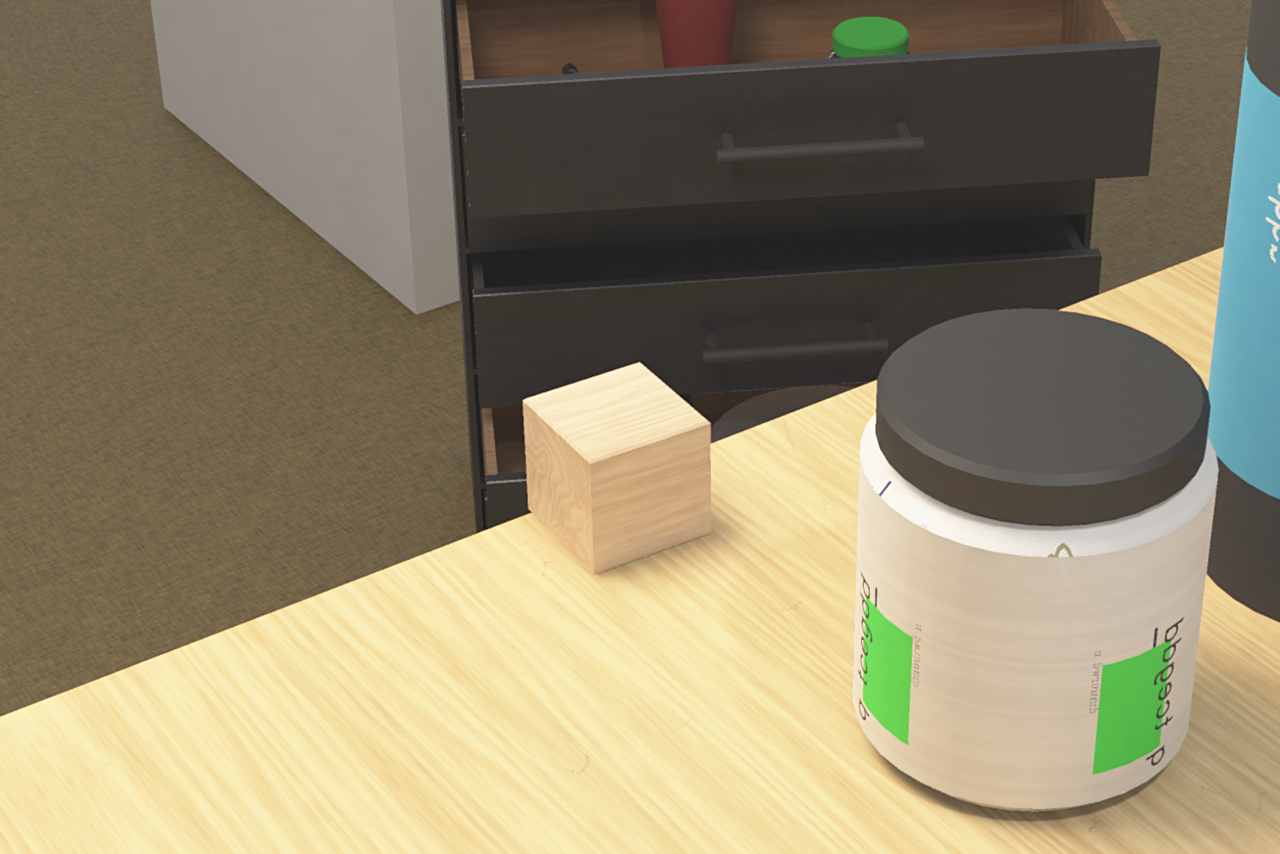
(1) What's the z-distance of the cube seen at (618,467) from the camera?
Solution: ~753 millimetres.
(2) How far is point (208,311) located from point (953,226)?
Solution: ~831 millimetres.
(3) Report the depth value at the jar seen at (1032,557).
Solution: ~627 millimetres.
(4) how far between point (478,163) and point (101,248)
Solution: ~1082 millimetres.
